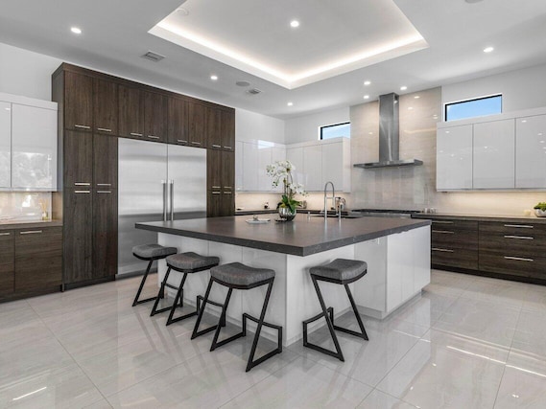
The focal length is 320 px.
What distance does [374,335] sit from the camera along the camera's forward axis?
256cm

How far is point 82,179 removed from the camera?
3.98 meters

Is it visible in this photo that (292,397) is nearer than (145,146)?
Yes

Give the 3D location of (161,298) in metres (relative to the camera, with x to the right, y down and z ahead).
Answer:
(-1.22, 1.03, 3.48)

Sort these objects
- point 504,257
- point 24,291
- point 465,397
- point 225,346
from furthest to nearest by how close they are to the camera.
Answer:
point 504,257
point 24,291
point 225,346
point 465,397

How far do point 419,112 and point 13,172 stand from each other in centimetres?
599

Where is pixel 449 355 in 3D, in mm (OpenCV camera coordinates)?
(1259, 1081, 2242)

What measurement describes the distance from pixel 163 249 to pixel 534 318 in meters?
3.63

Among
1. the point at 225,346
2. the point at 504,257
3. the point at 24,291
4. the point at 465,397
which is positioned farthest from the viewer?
the point at 504,257

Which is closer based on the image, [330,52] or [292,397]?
[292,397]

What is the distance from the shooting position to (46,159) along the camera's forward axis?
153 inches

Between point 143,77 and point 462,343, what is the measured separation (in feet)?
17.0

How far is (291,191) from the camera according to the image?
3.37 metres

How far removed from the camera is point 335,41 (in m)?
4.12

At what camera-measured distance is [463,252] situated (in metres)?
4.60

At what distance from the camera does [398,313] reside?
9.97ft

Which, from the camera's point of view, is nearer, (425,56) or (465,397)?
(465,397)

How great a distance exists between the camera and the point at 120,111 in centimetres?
428

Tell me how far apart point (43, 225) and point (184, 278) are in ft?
6.88

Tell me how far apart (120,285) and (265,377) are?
282 centimetres

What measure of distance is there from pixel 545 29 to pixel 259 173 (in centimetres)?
475

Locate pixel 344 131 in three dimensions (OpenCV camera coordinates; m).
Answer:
(1.52, -1.56, 6.73)

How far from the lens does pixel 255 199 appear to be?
7.10 m
